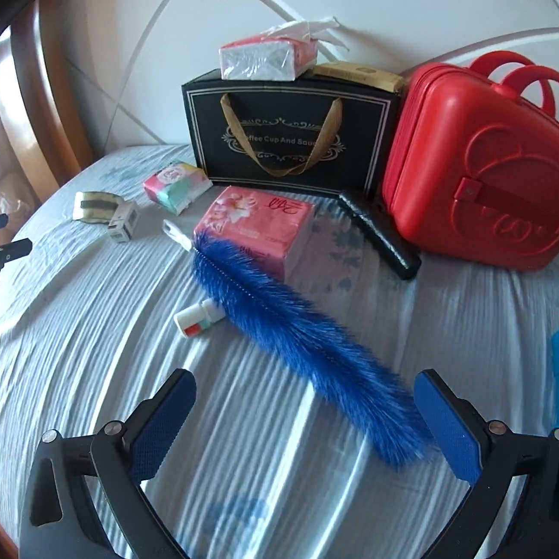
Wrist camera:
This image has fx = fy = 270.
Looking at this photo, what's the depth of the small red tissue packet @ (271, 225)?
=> ~27.4 centimeters.
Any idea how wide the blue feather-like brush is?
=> ~6.0 centimeters.
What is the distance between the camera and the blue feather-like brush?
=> ~25.2 centimeters.
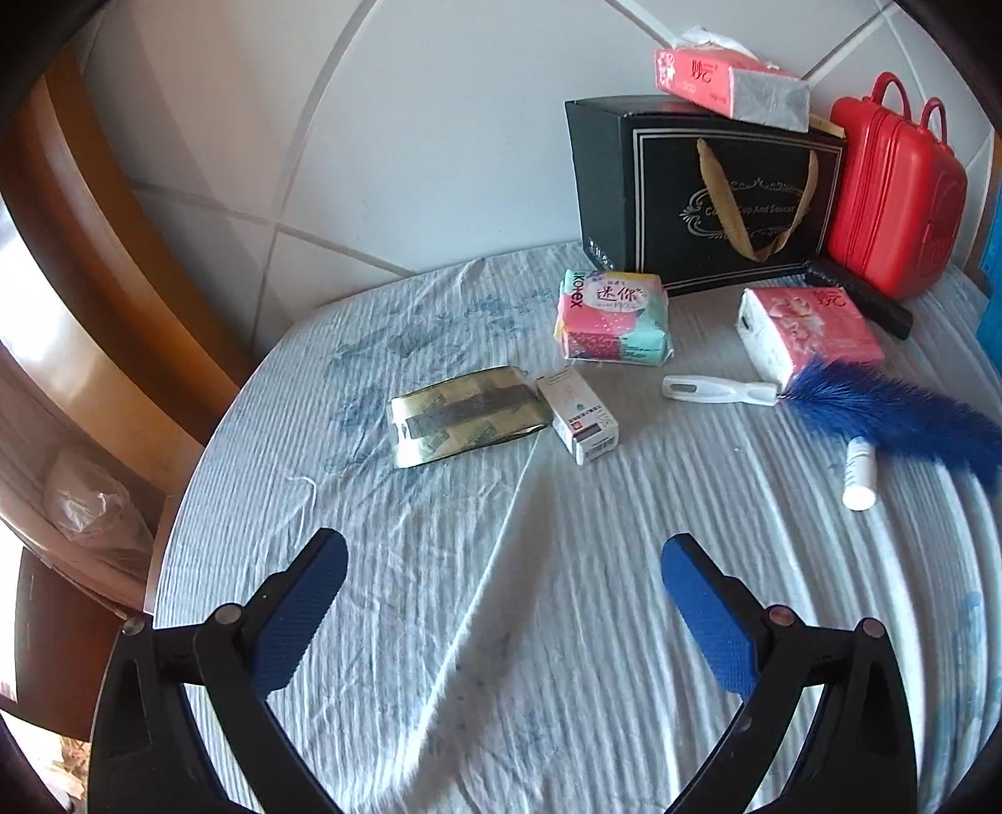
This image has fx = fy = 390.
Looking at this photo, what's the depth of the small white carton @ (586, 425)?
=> ~24.2 centimeters.
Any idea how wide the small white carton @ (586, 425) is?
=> ~3.6 centimeters.
